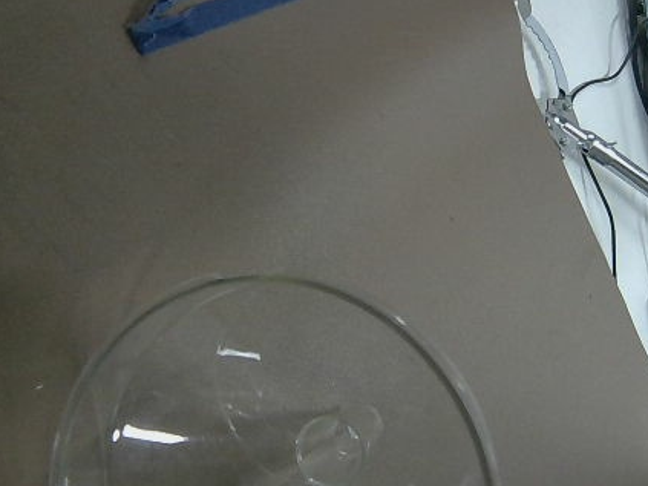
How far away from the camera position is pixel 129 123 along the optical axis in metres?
0.226

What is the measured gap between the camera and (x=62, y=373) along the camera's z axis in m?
0.199

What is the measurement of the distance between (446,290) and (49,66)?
179 millimetres

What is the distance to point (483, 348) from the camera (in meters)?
0.320

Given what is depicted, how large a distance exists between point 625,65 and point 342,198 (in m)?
0.565

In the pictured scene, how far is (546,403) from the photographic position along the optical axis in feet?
1.133

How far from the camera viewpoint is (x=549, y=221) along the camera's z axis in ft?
1.243

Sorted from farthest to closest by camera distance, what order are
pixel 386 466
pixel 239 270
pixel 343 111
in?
pixel 343 111, pixel 386 466, pixel 239 270

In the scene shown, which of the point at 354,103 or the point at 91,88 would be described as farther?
the point at 354,103

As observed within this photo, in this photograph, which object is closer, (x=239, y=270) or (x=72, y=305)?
(x=72, y=305)

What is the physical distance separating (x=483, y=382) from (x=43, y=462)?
190mm

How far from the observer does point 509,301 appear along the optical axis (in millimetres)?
340

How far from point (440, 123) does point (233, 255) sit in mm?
136

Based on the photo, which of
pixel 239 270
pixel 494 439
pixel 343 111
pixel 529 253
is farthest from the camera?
pixel 529 253

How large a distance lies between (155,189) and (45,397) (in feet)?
0.228

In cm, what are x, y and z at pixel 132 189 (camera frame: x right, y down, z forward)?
(-5.8, -1.6, 22.3)

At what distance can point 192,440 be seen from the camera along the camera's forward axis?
21.9 cm

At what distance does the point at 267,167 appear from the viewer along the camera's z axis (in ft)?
0.847

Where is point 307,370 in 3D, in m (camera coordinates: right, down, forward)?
(-0.006, 0.045, 0.251)

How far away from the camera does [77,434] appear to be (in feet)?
0.652

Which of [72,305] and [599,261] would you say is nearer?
[72,305]

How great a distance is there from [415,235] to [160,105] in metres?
0.122

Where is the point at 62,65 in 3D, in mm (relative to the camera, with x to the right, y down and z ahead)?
(-76, -52, 216)
